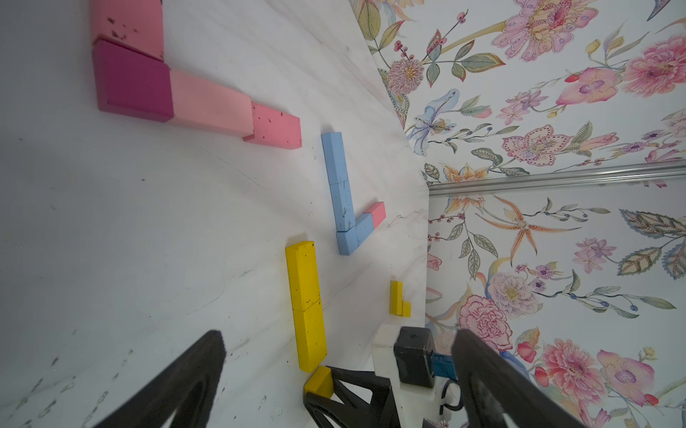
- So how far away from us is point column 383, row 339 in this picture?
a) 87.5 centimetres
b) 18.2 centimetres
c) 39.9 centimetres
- b)
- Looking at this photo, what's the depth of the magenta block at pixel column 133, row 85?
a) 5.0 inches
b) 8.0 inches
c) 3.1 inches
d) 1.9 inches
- a)
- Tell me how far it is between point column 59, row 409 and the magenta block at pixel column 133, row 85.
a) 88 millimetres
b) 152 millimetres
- b)
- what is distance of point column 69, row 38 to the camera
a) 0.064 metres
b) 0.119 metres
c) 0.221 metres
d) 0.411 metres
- b)
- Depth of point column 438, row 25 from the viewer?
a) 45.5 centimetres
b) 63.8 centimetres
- a)
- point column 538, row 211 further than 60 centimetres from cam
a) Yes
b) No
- a)
